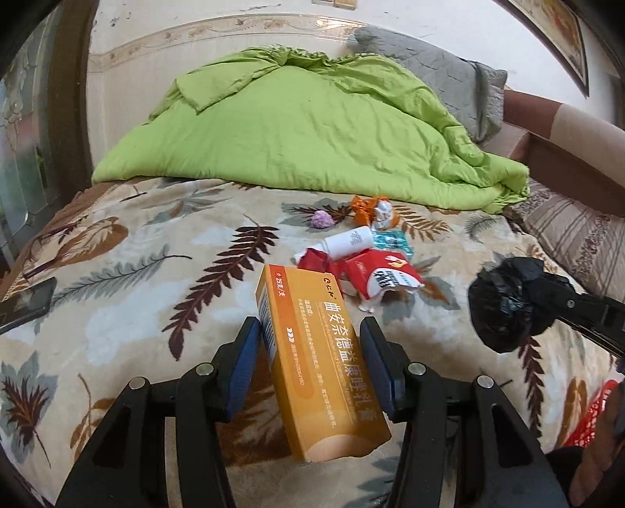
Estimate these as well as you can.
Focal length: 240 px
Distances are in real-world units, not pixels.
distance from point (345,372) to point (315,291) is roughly five centimetres
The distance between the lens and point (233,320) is twenty-one centimetres.
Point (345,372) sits nine centimetres from the camera.
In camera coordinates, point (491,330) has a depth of twelve centimetres.
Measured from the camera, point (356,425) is eight centimetres away.
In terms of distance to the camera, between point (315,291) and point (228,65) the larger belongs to point (228,65).
